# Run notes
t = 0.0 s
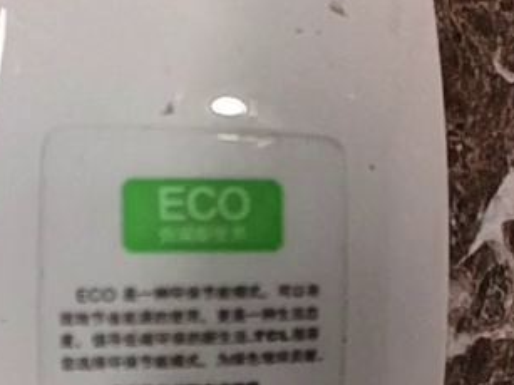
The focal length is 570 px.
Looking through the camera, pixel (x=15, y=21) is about 0.05 m away.
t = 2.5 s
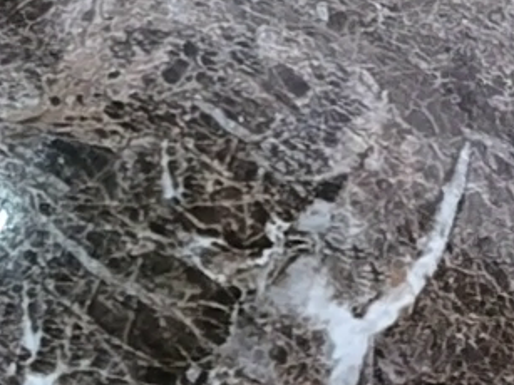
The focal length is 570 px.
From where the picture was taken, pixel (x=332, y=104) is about 0.11 m away.
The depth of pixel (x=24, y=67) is 0.11 m.
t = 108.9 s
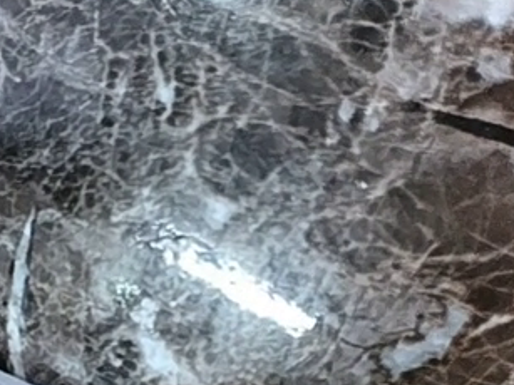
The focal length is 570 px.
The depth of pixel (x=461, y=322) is 0.08 m.
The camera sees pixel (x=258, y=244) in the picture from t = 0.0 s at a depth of 0.06 m.
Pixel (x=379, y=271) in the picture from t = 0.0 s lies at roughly 0.06 m from the camera.
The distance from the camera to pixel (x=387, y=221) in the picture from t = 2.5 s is 0.11 m.
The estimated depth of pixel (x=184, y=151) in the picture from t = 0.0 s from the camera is 0.06 m.
